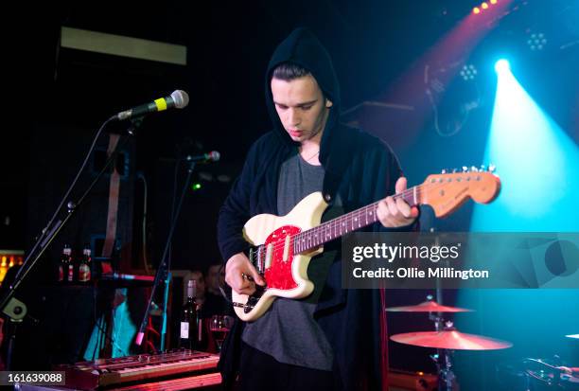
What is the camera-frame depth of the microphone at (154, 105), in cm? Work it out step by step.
Opposite edges: (112, 116), (189, 101)
True size across the line of sight: about 34.7 cm
Size in the image = sqrt((189 - 112)^2 + (116 - 101)^2) = 78 px
Focal length: about 480 px
Distance from the camera = focal length * true size / size in the image = 480 * 34.7 / 78 = 213.5 cm
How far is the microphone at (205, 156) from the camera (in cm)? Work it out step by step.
Opposite edges: (186, 157), (220, 156)
True size across the line of sight: about 24.3 cm
Size in the image = sqrt((220 - 186)^2 + (157 - 156)^2) = 34 px
Distance from the camera = focal length * true size / size in the image = 480 * 24.3 / 34 = 343.1 cm
